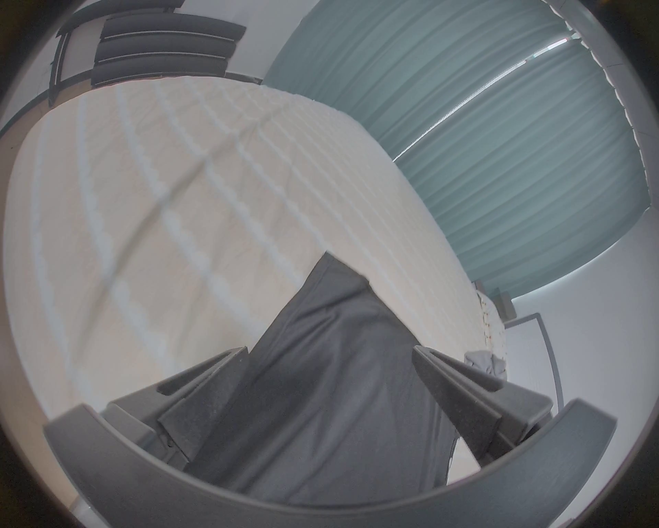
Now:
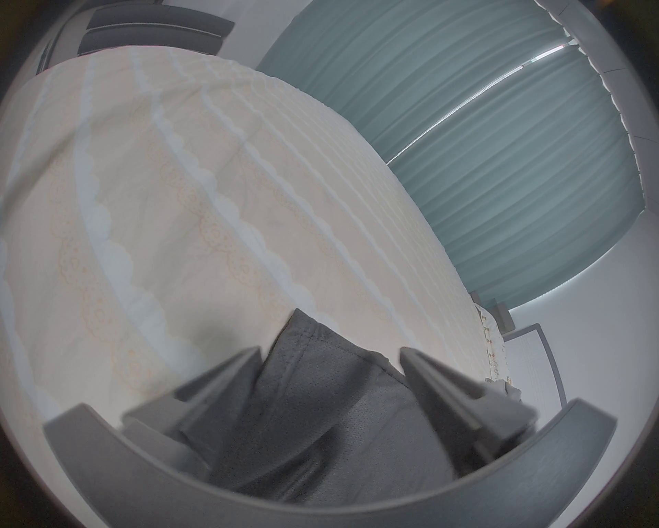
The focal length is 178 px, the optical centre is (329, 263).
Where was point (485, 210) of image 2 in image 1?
[488, 202]
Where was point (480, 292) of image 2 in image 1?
[483, 281]
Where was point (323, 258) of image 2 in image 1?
[338, 232]
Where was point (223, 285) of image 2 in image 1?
[297, 238]
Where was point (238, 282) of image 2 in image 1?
[302, 238]
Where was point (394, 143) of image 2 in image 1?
[402, 138]
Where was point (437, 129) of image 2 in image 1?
[441, 126]
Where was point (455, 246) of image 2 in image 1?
[459, 236]
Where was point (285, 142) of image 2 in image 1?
[312, 162]
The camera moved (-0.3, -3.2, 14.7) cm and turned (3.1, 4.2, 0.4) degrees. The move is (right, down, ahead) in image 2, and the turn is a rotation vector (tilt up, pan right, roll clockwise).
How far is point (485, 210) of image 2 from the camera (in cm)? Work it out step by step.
Match in image 1: (488, 202)
Lens distortion: too large to triangulate
Estimated depth ≈ 100.6 cm
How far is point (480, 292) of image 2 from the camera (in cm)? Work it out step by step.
Match in image 1: (483, 281)
Lens distortion: too large to triangulate
Estimated depth ≈ 128.3 cm
